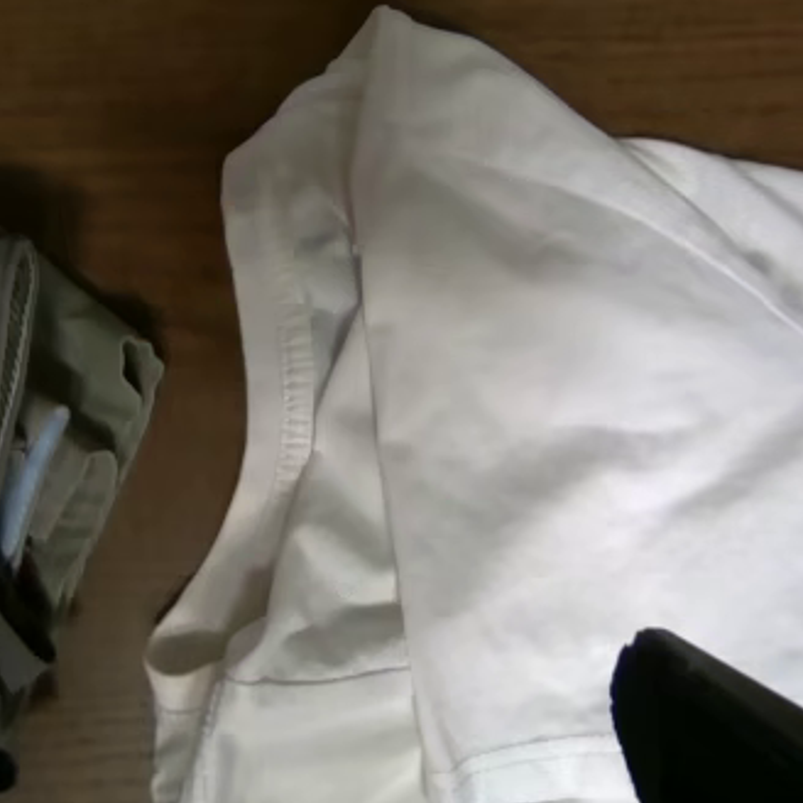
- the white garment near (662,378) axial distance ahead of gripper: 6.1 inches
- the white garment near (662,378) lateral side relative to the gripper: right
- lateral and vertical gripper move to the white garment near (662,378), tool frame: 4.5 inches right and 1.3 inches down
